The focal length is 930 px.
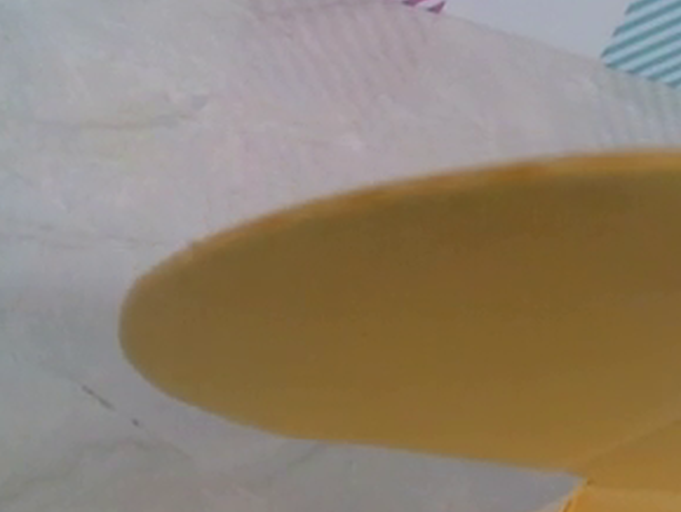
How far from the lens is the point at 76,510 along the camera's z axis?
0.20 m

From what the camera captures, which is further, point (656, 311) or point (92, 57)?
point (92, 57)

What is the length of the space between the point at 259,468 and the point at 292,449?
0.01m

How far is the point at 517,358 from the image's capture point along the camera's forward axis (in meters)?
0.06

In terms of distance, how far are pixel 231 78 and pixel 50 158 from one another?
86 millimetres

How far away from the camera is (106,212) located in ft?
0.91

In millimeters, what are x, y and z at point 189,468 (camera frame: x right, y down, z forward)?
(-36, 51, 222)

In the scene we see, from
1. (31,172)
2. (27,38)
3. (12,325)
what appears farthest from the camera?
(27,38)

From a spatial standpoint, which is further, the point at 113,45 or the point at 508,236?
the point at 113,45

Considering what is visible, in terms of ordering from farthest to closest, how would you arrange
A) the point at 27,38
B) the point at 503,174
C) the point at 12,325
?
the point at 27,38 → the point at 12,325 → the point at 503,174

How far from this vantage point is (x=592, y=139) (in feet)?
1.33

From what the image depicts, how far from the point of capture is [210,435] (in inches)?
9.06

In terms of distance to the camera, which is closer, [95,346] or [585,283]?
[585,283]

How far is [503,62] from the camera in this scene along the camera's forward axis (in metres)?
0.43

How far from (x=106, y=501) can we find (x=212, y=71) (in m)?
0.18

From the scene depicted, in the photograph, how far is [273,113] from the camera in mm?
341

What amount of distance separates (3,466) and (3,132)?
118 mm

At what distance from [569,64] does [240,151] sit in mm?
209

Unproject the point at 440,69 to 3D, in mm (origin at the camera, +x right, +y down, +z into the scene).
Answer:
(44, -81, 407)

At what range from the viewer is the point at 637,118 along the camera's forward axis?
43.7 cm

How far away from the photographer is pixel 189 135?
0.32 meters

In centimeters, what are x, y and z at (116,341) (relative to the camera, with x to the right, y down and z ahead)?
(-5.7, 2.2, 24.3)

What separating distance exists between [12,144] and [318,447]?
131 millimetres
